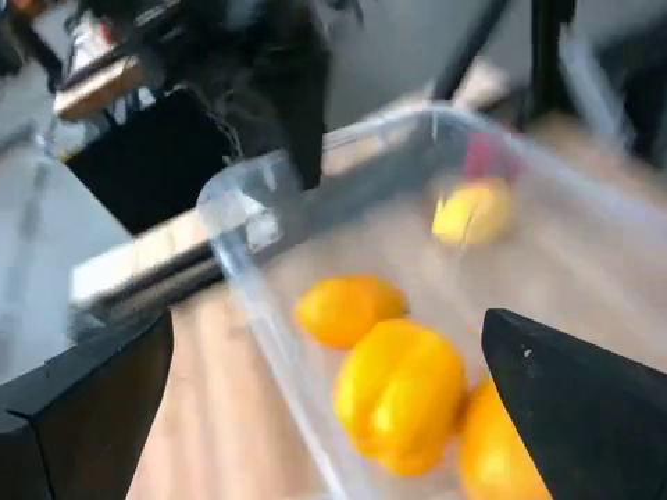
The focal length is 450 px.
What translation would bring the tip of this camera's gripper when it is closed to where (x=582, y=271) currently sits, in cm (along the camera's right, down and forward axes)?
(25.0, 0.2, 36.5)

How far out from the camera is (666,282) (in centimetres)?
44.4

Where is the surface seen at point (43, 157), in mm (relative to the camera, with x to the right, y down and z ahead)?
(-2299, -737, 3362)

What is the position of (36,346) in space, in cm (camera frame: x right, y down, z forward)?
(-141.3, 46.1, 200.8)

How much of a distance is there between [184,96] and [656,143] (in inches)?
48.47

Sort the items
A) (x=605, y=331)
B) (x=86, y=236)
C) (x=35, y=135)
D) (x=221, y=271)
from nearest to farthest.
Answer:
(x=605, y=331) → (x=221, y=271) → (x=86, y=236) → (x=35, y=135)

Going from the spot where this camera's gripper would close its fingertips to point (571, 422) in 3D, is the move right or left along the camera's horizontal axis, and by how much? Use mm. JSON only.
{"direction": "right", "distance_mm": 42}

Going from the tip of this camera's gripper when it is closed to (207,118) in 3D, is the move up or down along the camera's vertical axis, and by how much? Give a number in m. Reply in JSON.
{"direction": "up", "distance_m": 0.460}

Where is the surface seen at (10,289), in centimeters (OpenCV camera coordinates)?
(-183.0, 22.4, 237.5)

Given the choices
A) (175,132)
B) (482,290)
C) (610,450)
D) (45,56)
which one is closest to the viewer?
(610,450)

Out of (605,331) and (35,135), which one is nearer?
(605,331)

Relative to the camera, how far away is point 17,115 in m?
4.103

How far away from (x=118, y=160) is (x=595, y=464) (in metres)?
1.635

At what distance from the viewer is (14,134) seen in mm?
3851

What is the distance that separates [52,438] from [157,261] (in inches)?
26.80

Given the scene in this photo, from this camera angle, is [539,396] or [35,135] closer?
[539,396]

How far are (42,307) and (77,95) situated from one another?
1.298 m

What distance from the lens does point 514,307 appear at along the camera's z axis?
1.545 feet

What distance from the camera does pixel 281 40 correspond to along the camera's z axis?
241 mm

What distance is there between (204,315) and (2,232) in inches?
119.62

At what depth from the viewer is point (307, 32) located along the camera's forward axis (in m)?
0.246

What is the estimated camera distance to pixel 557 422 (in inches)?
3.36

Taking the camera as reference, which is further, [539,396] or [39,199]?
[39,199]

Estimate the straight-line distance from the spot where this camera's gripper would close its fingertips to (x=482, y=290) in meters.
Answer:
0.413

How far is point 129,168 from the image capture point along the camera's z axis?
1509mm

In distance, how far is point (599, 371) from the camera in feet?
0.252
